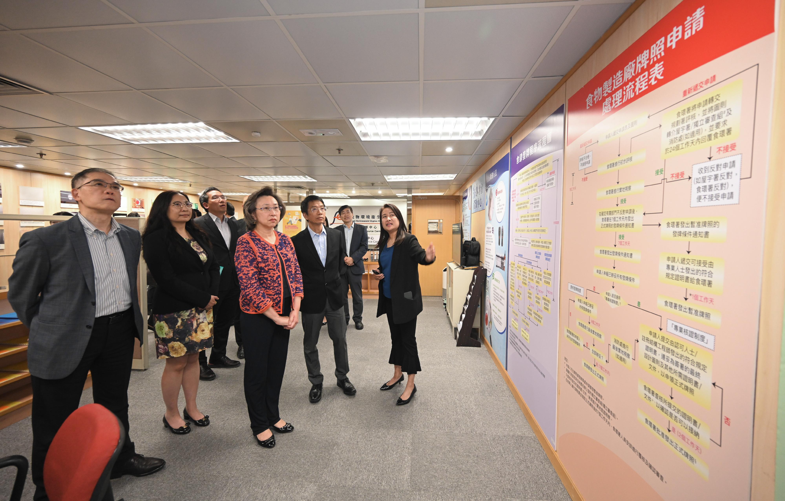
Input: Depth reading at the black leather dress shoe at (137, 466)? (in metres) Answer in JSON.
Output: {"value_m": 1.9}
Input: Estimate the camera's range to the black trousers at (264, 367). (in metres) Answer in JSON.
Output: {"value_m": 2.1}
Input: Pick the farther one: the spot at (759, 280) or the woman in orange floral jacket at (265, 309). Answer in JSON.
Output: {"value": "woman in orange floral jacket at (265, 309)"}
Input: Looking at this photo, what's the depth of the spot at (745, 44)? (in metres) Answer in JSON.
Output: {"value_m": 1.1}
Input: Depth estimate for the spot at (774, 388), please. (in metres) Answer in JSON.
Output: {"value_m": 1.0}
Input: Estimate depth: the spot at (305, 244). (in metres) Answer in JSON.
Output: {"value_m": 2.4}
